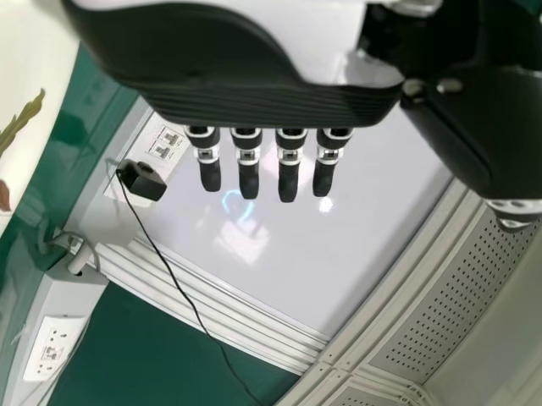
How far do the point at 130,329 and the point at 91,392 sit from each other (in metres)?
0.221

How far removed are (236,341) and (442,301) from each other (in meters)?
0.461

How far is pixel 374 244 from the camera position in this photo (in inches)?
25.50

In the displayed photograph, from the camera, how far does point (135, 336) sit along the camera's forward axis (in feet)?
1.945

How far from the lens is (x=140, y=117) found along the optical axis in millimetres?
429

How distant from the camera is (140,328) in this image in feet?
1.940

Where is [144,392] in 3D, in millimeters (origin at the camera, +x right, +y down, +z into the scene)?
(-297, 442, 620)

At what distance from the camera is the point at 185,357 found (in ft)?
2.038

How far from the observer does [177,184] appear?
533 mm

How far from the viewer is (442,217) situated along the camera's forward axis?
0.642 metres

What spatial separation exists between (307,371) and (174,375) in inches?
11.35

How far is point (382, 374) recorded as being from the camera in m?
0.691

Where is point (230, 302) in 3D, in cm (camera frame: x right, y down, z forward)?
(-9.0, 20.5, 60.6)

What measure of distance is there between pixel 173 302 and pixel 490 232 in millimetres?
700

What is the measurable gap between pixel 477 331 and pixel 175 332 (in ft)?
2.382

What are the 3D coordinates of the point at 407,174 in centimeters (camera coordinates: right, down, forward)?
(25.8, -4.0, 63.3)

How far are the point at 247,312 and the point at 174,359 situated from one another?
195 millimetres

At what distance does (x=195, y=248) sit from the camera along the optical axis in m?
0.568
